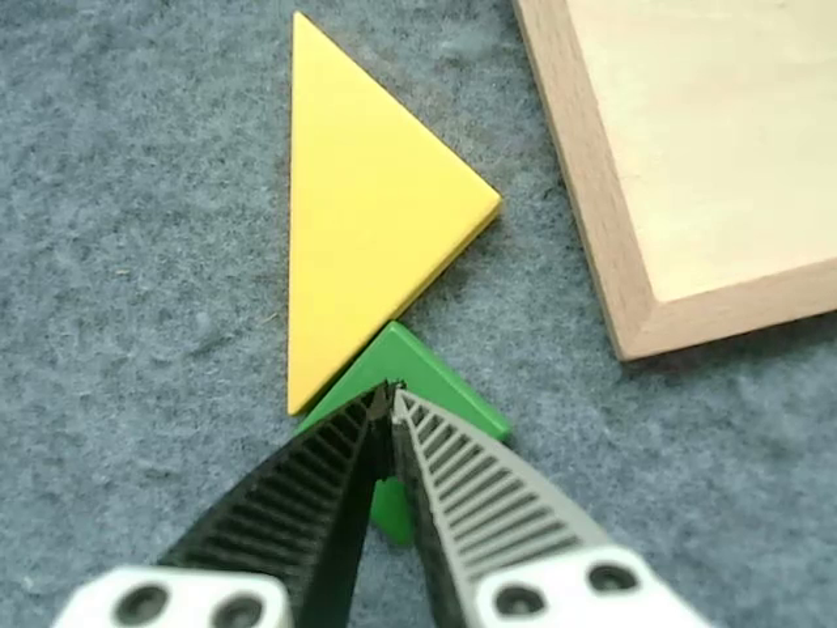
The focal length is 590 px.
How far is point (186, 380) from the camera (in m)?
0.152
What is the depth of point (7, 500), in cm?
15.9
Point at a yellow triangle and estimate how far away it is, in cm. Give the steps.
Location: (387, 206)
Edges: (290, 213), (493, 216)
Size in pixels = √((493 − 290)² + (216 − 213)²) = 203 px
Actual size ≈ 4.8 cm
Distance = focal length × actual size ÷ size in pixels = 590 × 4.8 ÷ 203 = 14.0 cm
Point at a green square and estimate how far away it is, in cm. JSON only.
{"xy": [396, 356], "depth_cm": 13.3}
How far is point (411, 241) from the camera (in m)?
0.135
